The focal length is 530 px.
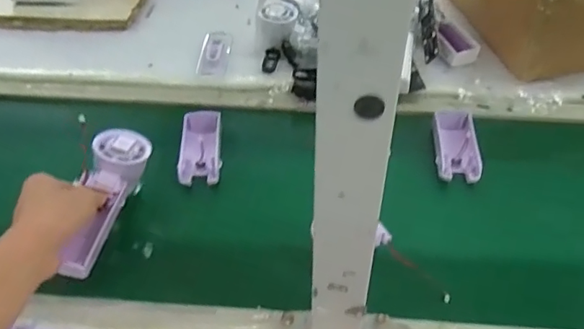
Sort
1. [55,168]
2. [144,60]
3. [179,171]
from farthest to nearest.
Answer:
[55,168]
[144,60]
[179,171]

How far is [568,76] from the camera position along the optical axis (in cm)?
70.8

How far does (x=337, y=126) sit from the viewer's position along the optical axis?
0.274 metres

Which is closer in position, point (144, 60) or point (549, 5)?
point (549, 5)

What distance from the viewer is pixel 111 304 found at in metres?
0.500

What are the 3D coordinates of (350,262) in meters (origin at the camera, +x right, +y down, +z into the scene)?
(0.040, 0.066, 0.355)

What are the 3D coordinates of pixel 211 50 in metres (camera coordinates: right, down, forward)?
(-0.115, -0.163, 0.749)

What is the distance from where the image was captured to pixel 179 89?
72.0 centimetres

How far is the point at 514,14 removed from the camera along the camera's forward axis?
26.82 inches

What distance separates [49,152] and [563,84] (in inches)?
29.98

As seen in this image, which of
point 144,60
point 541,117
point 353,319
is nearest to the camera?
point 353,319

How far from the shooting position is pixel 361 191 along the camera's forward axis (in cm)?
30.8

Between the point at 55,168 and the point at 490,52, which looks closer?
the point at 490,52

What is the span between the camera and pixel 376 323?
467 mm

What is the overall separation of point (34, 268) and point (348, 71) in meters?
0.281

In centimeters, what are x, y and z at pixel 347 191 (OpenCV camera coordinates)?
(3.3, 1.6, 31.0)

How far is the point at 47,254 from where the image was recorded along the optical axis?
15.77 inches

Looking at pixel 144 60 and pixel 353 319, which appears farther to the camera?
pixel 144 60

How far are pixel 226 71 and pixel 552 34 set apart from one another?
0.425 m

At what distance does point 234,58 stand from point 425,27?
0.896 feet

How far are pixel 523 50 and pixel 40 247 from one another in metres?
0.611

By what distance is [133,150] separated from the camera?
55.5 cm

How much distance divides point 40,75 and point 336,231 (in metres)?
0.571
